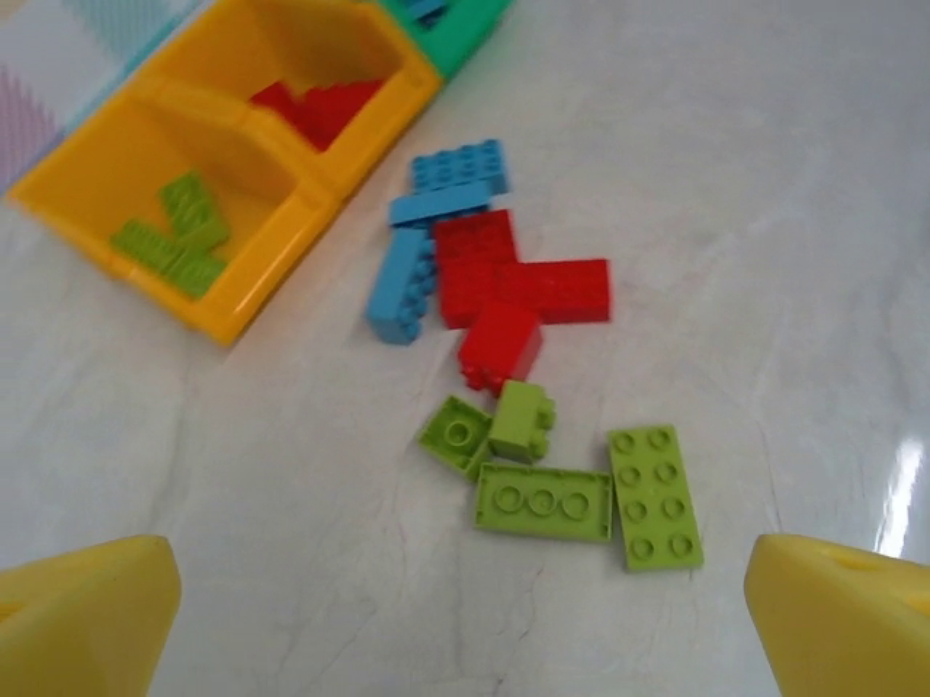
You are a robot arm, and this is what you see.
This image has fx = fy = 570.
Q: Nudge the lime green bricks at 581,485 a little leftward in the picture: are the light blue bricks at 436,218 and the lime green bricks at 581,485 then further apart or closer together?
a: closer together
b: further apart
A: a: closer together
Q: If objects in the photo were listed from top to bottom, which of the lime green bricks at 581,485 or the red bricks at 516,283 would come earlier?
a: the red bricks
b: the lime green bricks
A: a: the red bricks
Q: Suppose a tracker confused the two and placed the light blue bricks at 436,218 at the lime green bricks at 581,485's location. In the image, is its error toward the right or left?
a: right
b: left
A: a: right
